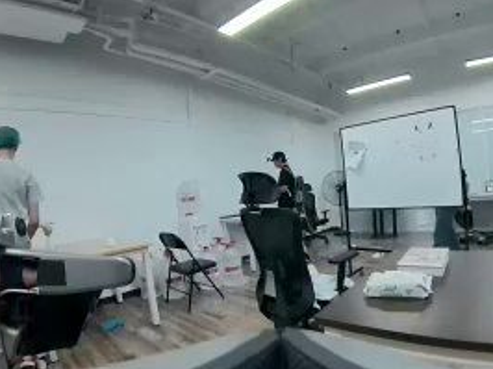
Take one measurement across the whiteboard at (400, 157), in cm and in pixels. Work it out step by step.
True span ≈ 88.3 cm
Edge pixels: (398, 116), (404, 207)
Apparent span = √((404 − 398)² + (207 − 116)²) = 91 px
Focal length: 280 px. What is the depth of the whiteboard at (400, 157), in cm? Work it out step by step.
Depth = focal length × true span ÷ apparent span = 280 × 88.3 ÷ 91 = 271.7 cm
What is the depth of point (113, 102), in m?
2.939
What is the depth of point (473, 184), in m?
4.635
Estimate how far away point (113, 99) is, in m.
2.943
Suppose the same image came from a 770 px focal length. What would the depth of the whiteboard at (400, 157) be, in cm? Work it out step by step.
Depth = focal length × true span ÷ apparent span = 770 × 88.3 ÷ 91 = 747.2 cm
